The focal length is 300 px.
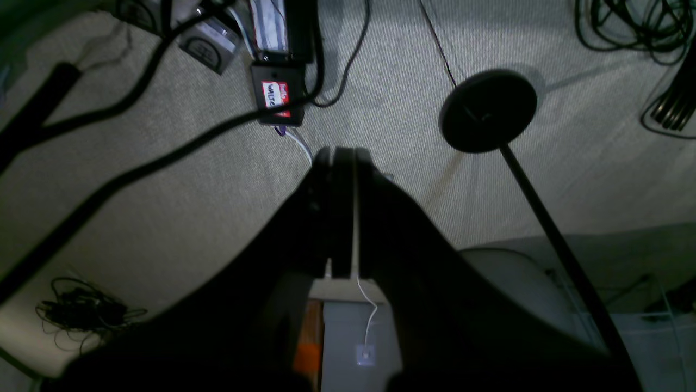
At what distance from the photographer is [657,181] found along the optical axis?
90.8cm

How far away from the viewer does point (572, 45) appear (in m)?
0.621

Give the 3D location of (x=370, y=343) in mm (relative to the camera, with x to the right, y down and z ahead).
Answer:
(108, 734, 1482)

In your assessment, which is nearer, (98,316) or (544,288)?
(544,288)

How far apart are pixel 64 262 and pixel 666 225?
2339 mm

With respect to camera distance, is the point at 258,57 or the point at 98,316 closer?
the point at 258,57

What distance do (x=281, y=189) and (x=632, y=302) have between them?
6.213 feet

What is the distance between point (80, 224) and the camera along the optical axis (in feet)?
3.392

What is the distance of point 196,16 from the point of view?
561 millimetres

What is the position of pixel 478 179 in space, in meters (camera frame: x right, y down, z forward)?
(0.390, -0.051, 0.894)

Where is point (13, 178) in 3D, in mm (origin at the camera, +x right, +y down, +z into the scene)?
(-1008, -52, 878)

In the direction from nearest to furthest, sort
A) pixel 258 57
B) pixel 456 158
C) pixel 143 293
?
pixel 258 57 < pixel 456 158 < pixel 143 293

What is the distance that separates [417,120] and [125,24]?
2.152ft

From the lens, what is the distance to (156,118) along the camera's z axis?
74.0 centimetres

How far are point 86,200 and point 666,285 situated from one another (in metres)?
2.450

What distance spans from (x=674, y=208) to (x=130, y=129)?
5.583ft

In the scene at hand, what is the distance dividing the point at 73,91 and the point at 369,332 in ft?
4.769

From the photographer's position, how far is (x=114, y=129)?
0.762 meters

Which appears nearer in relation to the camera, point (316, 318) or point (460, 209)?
point (460, 209)

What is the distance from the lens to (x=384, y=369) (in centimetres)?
142.0

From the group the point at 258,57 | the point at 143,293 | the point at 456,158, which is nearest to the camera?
the point at 258,57

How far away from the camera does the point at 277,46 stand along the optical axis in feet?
1.839

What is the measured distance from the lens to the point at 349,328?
5.003ft
